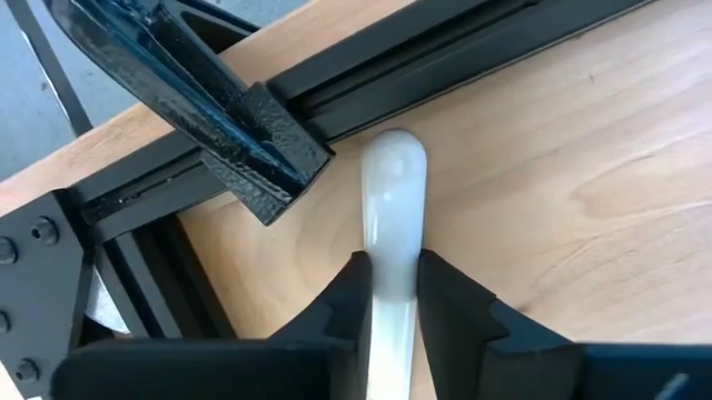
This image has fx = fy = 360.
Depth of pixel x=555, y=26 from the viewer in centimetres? ~7.9 centimetres
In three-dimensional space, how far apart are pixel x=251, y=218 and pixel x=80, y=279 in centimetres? ~5.9 centimetres
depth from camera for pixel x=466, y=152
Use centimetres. ~10.1 centimetres
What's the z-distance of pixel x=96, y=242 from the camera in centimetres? ~11.5 centimetres
